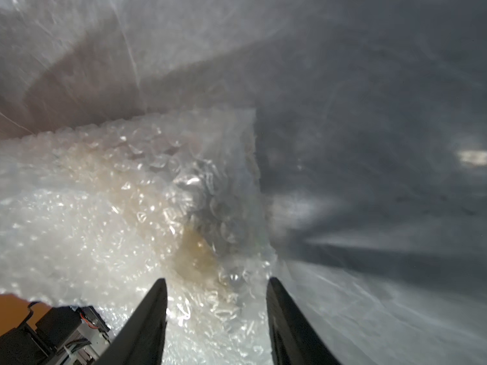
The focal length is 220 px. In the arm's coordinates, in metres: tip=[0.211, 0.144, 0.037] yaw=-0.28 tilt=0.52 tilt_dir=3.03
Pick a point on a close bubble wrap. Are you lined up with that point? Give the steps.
Close bubble wrap: at (106, 231)
Going straight down, the gripper lands at: (223, 284)
Error right in the image ≈ -0.069 m
Error up in the image ≈ 0.002 m
Image right, in the arm's axes = (cos(yaw), sin(yaw)) = (cos(-0.28), sin(-0.28)) = (0.961, -0.276)
Image up, in the arm's axes = (-sin(yaw), cos(yaw)) = (0.276, 0.961)
Move = error right * image right + error up * image up = -0.069 * (0.961, -0.276) + 0.002 * (0.276, 0.961) = (-0.066, 0.021) m
Target = tip + move = (0.211, 0.144) + (-0.066, 0.021) = (0.145, 0.165) m
Distance to move = sqrt((-0.066)^2 + 0.021^2) = 0.069 m
Lined up (within 0.02 m)? 0.069 >= 0.02, so no
